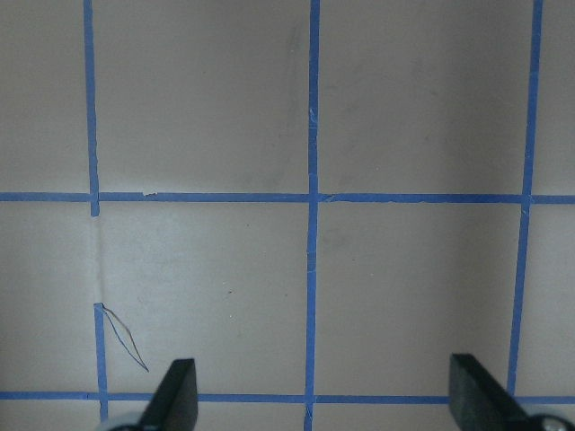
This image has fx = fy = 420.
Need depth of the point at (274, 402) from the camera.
Around 49.7 cm
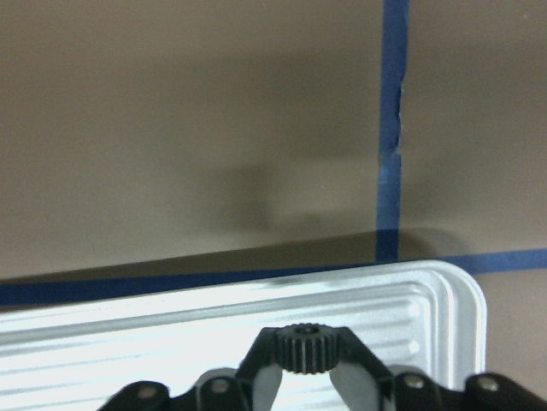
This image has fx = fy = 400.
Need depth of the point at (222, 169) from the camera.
Around 16.2 cm
